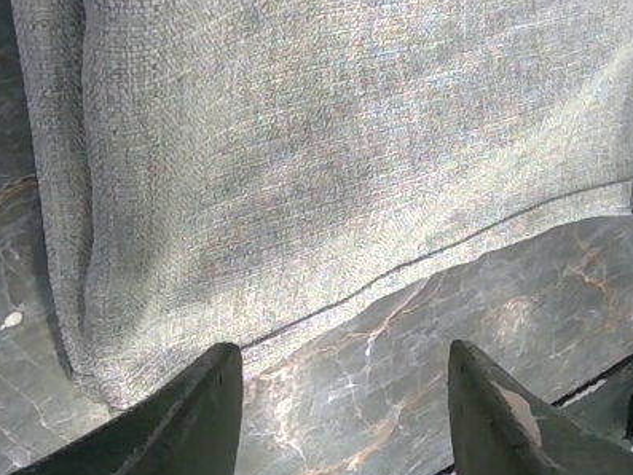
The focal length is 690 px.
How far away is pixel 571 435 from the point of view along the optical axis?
8.9 centimetres

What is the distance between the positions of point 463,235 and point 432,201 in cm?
3.5

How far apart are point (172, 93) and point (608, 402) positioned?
1.273ft

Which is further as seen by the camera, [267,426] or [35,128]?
[267,426]

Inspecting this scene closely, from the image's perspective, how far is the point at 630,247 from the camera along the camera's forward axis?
338 millimetres

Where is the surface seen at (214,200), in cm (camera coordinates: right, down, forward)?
(-2.3, -0.8, 16.0)

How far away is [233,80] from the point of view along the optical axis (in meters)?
0.151

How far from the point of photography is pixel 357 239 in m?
0.191

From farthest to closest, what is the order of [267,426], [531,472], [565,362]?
1. [565,362]
2. [267,426]
3. [531,472]

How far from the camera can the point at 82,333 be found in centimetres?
15.7

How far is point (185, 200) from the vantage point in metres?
0.154

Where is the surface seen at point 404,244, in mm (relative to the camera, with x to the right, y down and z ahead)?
(27, 2, 210)

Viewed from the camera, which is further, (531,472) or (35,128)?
(35,128)

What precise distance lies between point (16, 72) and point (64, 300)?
49mm

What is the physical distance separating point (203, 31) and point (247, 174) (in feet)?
0.123

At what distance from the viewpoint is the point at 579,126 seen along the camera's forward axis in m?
0.238

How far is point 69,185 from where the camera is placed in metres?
0.142

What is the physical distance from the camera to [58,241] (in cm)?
14.7

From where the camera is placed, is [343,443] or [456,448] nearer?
[456,448]

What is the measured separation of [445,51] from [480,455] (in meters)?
0.116

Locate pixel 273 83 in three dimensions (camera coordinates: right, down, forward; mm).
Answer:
(-10, -35, 159)

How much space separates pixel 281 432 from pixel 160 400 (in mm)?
136

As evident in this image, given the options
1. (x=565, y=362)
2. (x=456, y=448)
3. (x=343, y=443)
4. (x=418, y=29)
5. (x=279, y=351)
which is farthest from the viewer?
(x=565, y=362)
